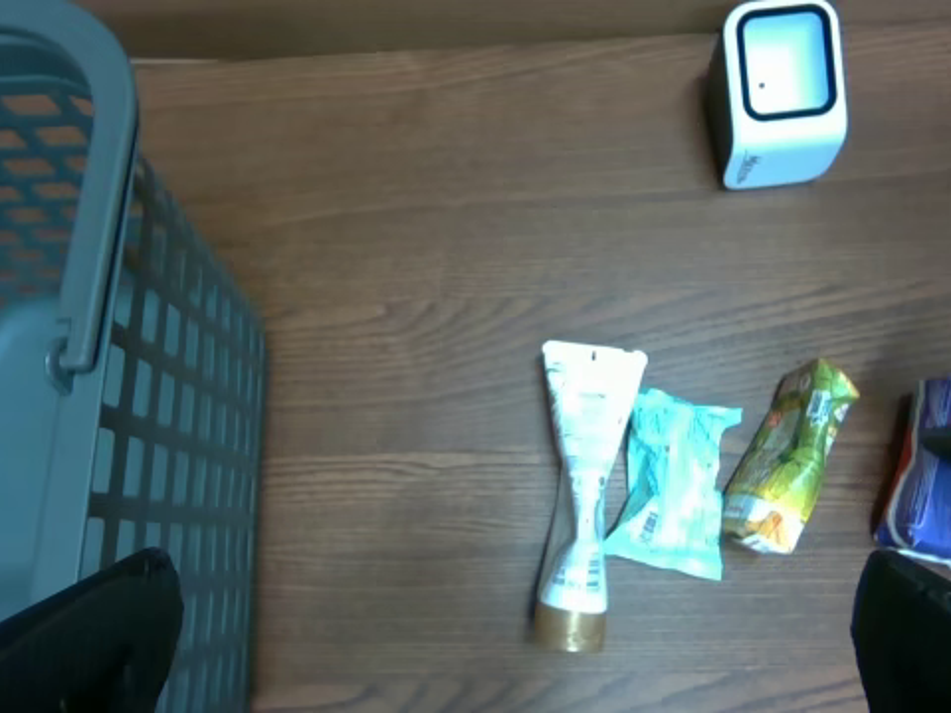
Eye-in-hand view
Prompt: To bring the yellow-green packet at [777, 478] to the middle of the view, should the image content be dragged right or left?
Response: Left.

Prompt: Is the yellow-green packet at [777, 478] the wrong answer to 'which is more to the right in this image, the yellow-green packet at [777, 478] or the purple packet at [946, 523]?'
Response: Yes.

